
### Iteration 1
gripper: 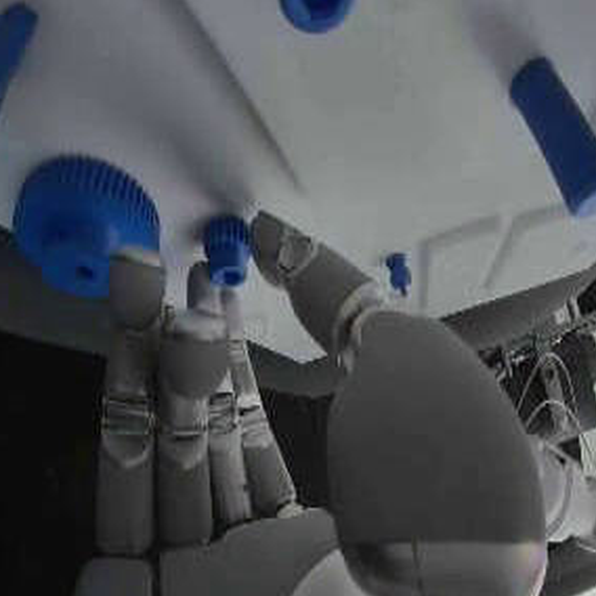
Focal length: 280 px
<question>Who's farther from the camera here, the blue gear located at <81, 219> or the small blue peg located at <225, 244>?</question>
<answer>the small blue peg</answer>
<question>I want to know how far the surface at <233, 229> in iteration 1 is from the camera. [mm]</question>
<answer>120 millimeters</answer>
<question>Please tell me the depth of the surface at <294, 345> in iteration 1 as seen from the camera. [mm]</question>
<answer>298 millimeters</answer>

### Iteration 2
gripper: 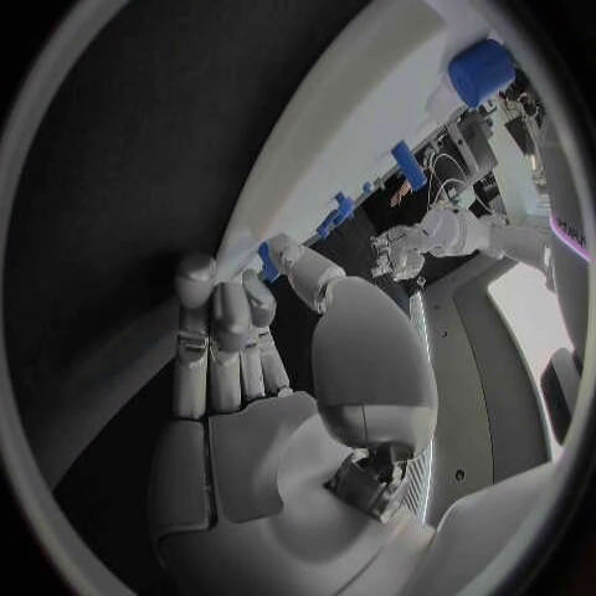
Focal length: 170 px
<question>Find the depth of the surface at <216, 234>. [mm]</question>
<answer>87 millimeters</answer>
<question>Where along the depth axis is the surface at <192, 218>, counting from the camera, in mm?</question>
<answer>61 millimeters</answer>
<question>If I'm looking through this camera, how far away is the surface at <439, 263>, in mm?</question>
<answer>2320 millimeters</answer>
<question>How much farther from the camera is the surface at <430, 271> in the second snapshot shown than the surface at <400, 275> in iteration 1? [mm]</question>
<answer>2310 millimeters</answer>
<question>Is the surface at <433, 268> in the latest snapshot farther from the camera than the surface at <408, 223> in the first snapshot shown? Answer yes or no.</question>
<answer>yes</answer>
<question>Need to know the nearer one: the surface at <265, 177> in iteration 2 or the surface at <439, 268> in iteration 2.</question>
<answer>the surface at <265, 177> in iteration 2</answer>
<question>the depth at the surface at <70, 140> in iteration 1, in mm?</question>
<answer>72 millimeters</answer>
